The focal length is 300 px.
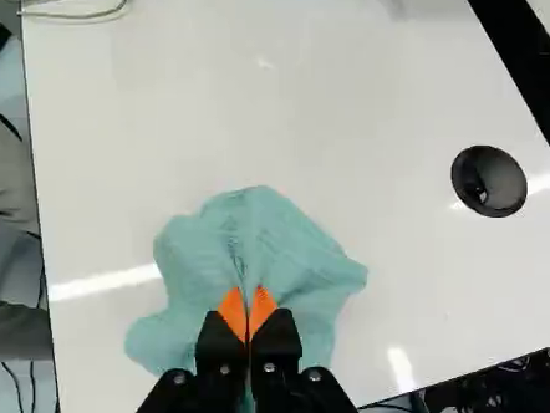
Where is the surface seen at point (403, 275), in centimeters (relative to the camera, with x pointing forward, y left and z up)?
(31.6, -13.3, -7.3)

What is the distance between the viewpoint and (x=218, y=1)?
43.0 centimetres

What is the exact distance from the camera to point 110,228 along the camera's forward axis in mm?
301

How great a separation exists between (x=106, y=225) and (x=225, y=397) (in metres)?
0.26

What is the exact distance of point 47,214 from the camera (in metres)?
0.30

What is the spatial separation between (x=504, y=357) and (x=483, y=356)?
0.02m

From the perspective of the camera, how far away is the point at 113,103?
35.5cm

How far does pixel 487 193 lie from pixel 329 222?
7.32 inches

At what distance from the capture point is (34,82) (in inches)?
13.93

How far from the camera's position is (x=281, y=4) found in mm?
439

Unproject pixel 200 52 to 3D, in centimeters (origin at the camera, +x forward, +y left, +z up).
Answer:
(39.6, 9.5, 19.0)

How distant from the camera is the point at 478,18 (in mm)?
498

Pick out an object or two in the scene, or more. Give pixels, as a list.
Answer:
- bunched green towel (270,234)

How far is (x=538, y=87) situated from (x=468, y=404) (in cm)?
84.4

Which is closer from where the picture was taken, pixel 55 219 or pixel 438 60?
pixel 55 219

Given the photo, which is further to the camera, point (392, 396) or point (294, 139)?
point (294, 139)

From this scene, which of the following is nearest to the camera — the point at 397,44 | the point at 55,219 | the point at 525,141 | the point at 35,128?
the point at 55,219

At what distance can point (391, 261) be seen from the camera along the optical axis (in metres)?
0.32
